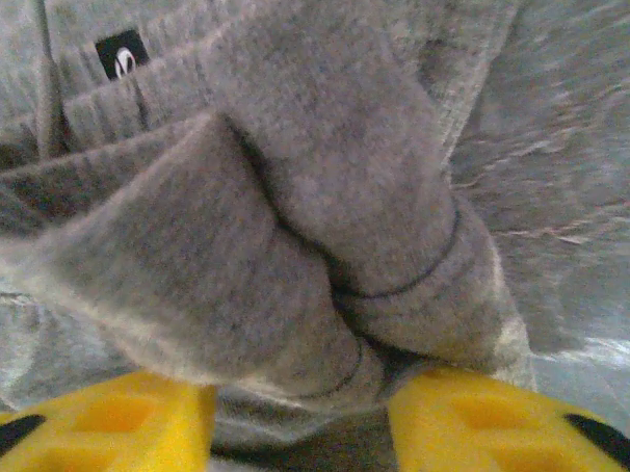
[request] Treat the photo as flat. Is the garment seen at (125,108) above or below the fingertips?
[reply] In the photo, the garment seen at (125,108) is above the fingertips.
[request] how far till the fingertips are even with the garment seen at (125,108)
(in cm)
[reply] The forward offset of the garment from the gripper's fingertips along the tool axis is 4.0 cm.
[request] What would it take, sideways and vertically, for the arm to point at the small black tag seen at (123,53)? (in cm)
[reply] The lateral and vertical move bringing the gripper in line with the small black tag seen at (123,53) is 5.1 cm left and 6.5 cm up.
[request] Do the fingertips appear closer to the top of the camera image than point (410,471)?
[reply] Yes.
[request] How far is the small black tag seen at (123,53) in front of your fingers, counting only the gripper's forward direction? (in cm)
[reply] Ignoring sideways offset, the small black tag seen at (123,53) is ahead of the fingertips along the approach axis by 5.6 cm.
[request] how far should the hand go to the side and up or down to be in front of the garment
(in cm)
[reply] In the plane at right angles to the fingers, the tool must move to align with the garment by 4.7 cm left and 5.2 cm up.
